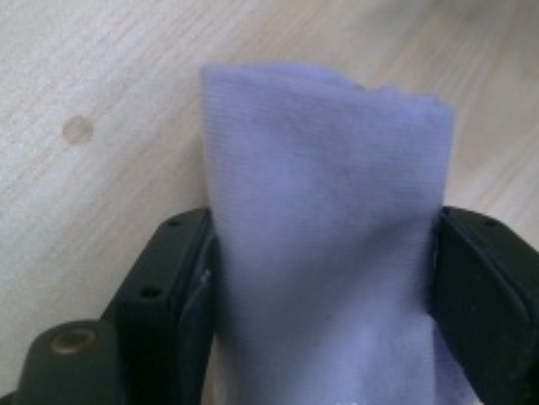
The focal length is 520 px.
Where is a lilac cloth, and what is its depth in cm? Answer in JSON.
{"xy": [341, 384], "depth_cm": 8.9}
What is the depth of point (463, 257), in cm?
8.4
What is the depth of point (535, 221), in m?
0.15
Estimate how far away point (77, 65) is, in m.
0.11
